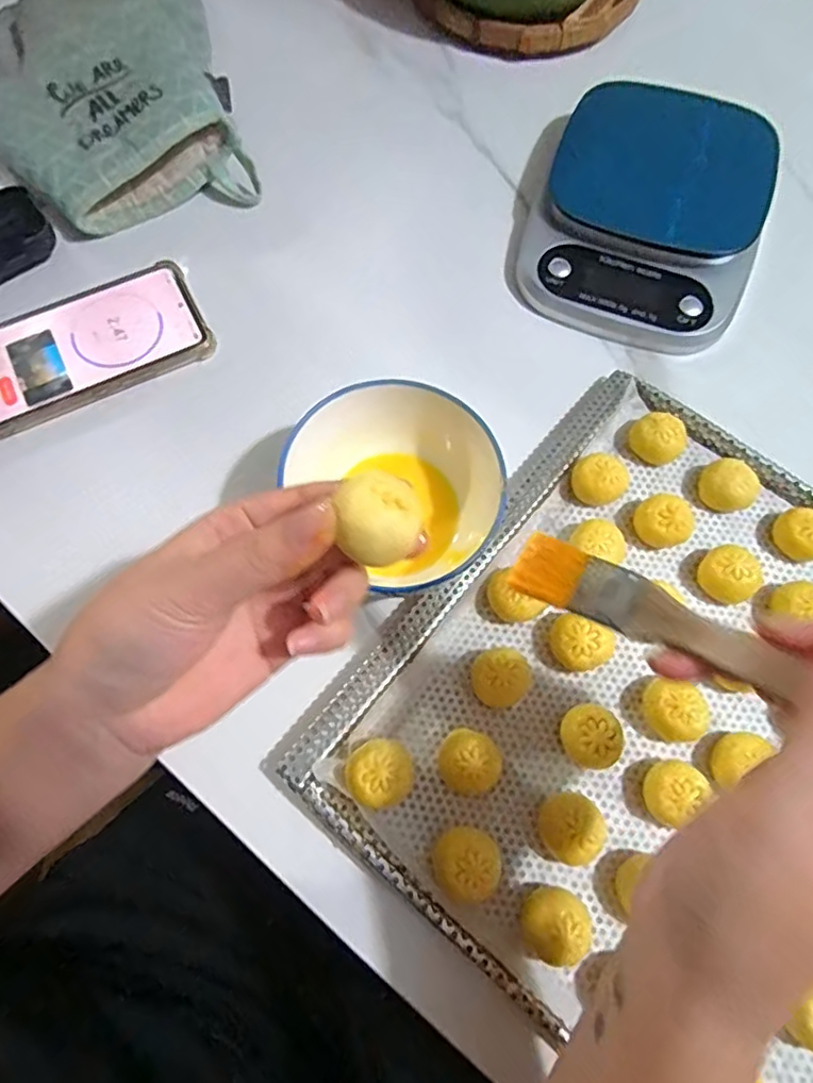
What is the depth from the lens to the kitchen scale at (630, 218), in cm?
41.7
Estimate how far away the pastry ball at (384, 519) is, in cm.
19.1
